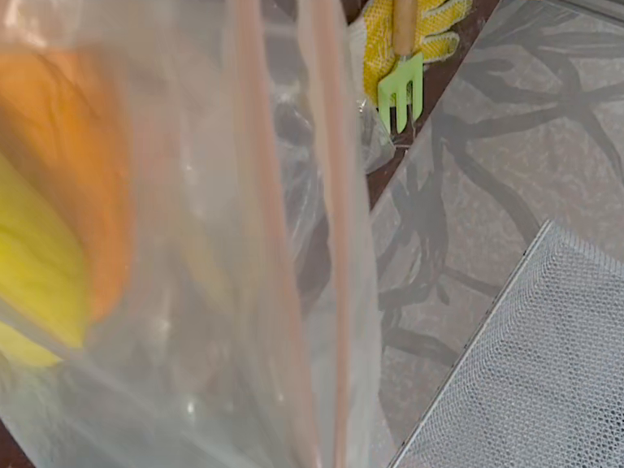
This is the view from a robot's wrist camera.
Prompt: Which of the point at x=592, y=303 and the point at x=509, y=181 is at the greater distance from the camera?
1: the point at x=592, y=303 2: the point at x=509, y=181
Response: 2

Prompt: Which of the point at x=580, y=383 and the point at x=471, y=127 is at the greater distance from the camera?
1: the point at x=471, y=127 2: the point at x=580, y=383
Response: 1

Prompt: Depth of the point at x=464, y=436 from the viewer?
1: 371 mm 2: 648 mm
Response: 2

